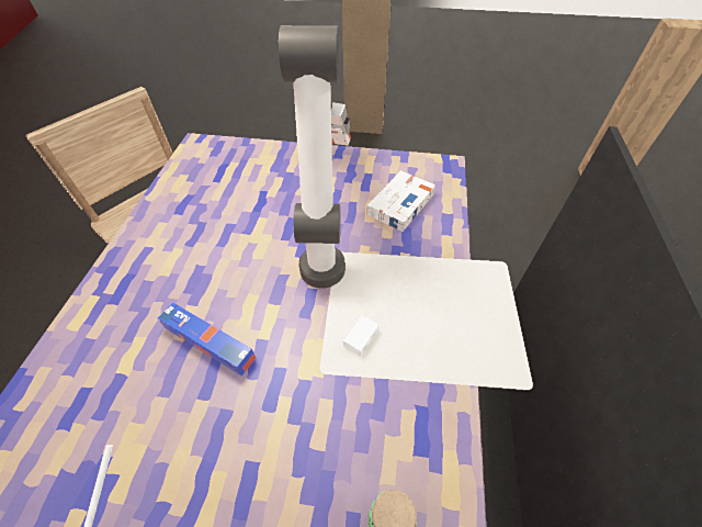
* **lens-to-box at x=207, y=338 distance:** 29 in.
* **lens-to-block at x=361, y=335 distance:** 30 in.
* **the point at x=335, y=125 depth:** 42 in.
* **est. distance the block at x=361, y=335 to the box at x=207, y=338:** 12 in.
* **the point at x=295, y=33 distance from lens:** 23 in.
